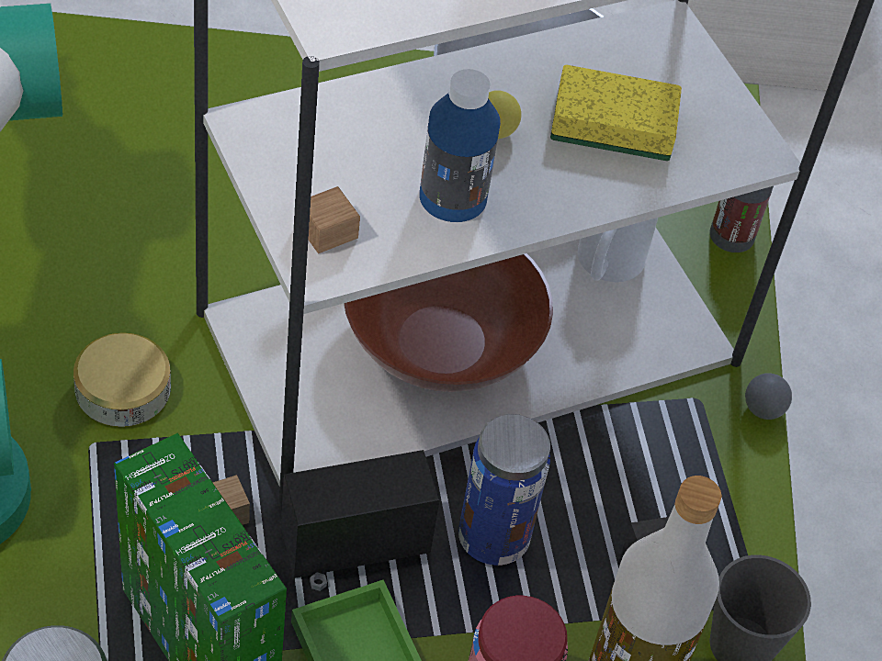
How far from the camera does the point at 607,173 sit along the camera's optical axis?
61.47 inches

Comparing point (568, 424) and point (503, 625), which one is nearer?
point (503, 625)

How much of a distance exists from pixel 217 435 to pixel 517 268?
0.321m

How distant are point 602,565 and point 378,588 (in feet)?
0.662

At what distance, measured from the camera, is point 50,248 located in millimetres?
1803

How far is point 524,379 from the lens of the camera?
5.730 ft

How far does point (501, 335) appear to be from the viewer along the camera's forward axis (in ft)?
5.789

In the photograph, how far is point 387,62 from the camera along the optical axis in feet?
6.571

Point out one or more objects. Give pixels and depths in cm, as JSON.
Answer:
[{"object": "box", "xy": [193, 562], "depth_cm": 138.6}, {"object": "bowl", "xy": [457, 325], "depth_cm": 177.3}]

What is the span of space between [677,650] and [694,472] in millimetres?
301

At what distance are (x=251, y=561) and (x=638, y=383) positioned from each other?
50.2cm

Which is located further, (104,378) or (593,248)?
(593,248)

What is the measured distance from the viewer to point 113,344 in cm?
169.6

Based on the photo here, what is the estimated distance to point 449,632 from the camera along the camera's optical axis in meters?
1.587

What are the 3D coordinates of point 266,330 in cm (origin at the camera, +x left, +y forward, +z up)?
(16.1, 175.2, 0.0)

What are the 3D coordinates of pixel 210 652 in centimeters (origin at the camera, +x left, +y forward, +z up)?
(17.2, 141.7, -24.1)

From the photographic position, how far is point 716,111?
1.619 metres

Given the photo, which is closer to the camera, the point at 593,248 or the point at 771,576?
the point at 771,576
